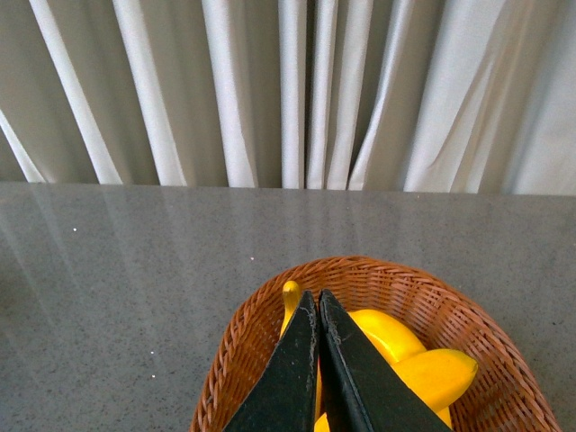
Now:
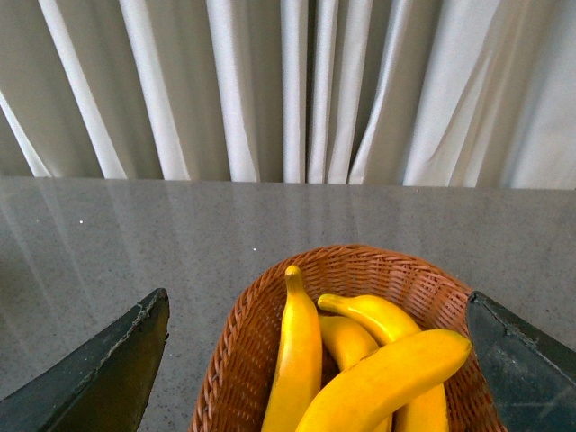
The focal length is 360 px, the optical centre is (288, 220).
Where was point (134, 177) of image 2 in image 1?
[129, 183]
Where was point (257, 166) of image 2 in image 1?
[255, 171]
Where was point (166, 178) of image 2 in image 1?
[163, 184]
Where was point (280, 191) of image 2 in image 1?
[278, 197]
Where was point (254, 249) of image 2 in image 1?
[251, 258]
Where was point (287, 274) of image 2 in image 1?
[285, 290]
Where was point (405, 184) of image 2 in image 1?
[406, 189]
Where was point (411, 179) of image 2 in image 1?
[412, 185]
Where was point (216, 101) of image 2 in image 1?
[213, 105]
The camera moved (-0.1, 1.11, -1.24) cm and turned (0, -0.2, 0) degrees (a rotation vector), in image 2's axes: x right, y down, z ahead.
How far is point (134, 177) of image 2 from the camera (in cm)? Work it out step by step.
Match in image 1: (129, 183)
Lens distortion: small
Without the rotation = (129, 183) rotated by (0, 0.2, 0) degrees = (130, 183)
Disparity in y = 183 - 177 = 6 px, too small to triangulate
Estimated depth ≈ 70.2 cm
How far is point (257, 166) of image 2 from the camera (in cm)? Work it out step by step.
Match in image 1: (255, 171)
Lens distortion: small
Without the rotation = (255, 171) rotated by (0, 0.2, 0) degrees = (256, 171)
Disparity in y = 171 - 166 = 5 px, too small to triangulate
Estimated depth ≈ 65.7 cm
